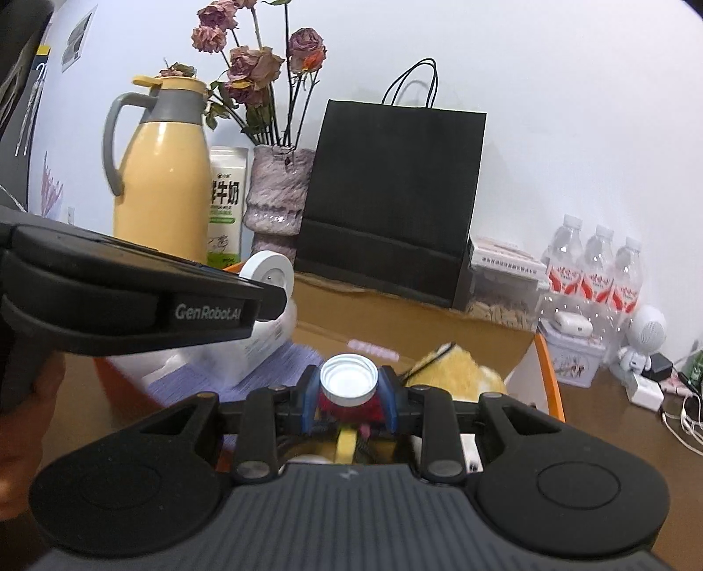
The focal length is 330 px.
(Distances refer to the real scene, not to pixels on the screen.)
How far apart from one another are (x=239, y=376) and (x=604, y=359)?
0.562 m

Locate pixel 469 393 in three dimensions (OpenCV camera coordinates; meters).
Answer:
(0.075, 0.063, 0.192)

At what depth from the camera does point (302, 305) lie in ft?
1.220

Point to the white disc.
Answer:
(270, 274)

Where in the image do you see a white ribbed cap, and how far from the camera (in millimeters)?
(349, 381), 128 millimeters

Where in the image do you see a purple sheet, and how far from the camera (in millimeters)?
(282, 372), 247 millimeters

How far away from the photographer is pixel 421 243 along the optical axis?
0.439 metres

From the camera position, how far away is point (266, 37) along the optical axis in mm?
537

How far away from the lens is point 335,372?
132 millimetres

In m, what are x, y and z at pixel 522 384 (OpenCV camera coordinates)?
(0.156, 0.082, 0.260)

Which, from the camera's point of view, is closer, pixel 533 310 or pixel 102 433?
pixel 102 433

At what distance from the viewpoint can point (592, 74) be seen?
345 millimetres

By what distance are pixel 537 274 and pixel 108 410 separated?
469mm

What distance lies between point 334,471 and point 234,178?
20.78 inches

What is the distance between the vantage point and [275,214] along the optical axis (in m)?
0.510

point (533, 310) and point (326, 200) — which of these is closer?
point (533, 310)

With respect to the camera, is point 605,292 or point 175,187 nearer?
point 175,187

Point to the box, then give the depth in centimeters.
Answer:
[551,373], 21.5 centimeters

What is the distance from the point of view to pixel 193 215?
1.195ft

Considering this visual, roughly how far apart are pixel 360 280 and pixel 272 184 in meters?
0.207

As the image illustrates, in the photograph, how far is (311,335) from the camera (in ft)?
1.191
